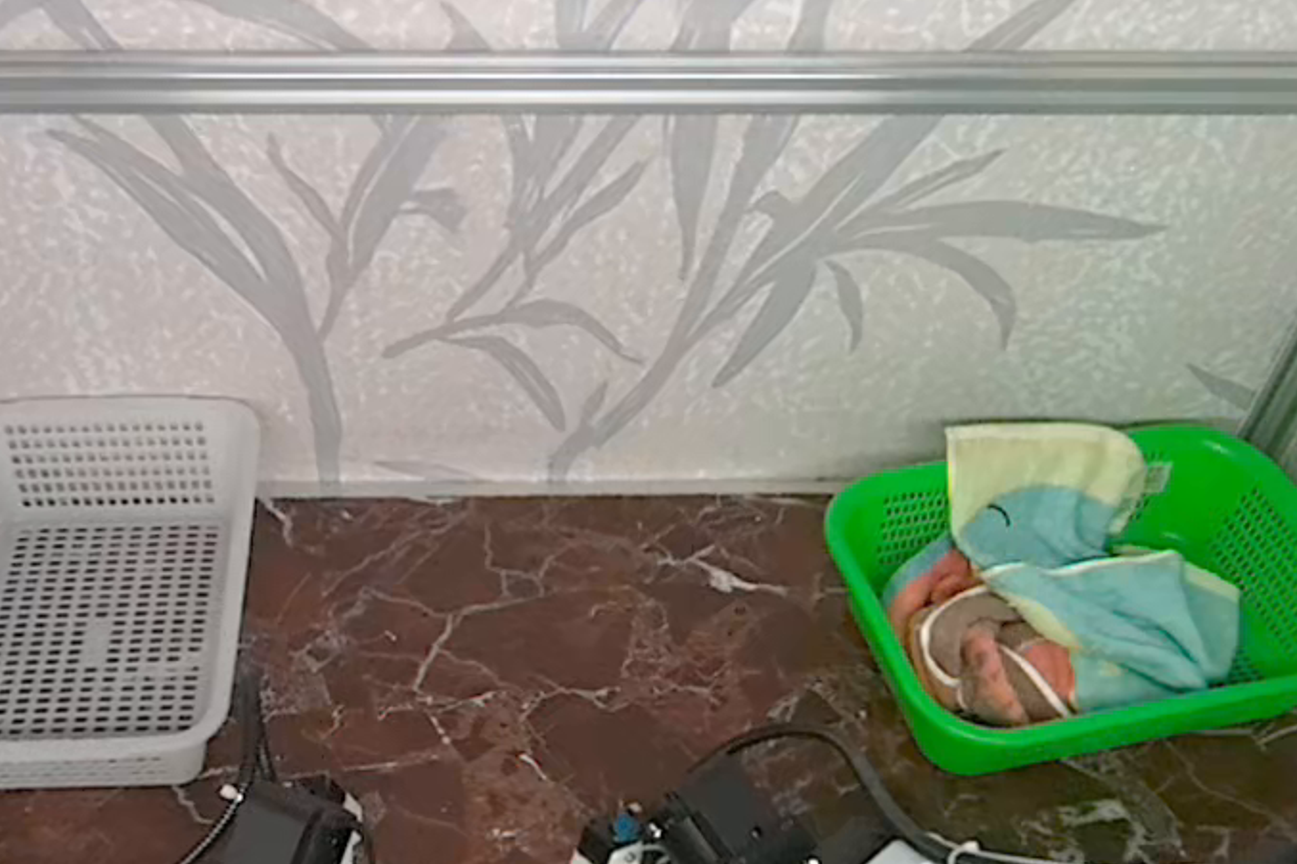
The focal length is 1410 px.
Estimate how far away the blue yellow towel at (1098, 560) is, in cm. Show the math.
Real span ≈ 25.6 cm
Edge pixels: (1002, 424), (1193, 695)
Span in the image = √((1193 − 1002)² + (695 − 424)²) = 332 px
Depth = focal length × real span ÷ span in the image = 1410 × 25.6 ÷ 332 = 108.7 cm
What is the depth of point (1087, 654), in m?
1.063
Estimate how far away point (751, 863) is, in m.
0.757
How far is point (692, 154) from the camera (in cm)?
103.8
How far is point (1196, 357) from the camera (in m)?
1.185
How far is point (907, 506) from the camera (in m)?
1.137
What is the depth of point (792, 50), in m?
0.976
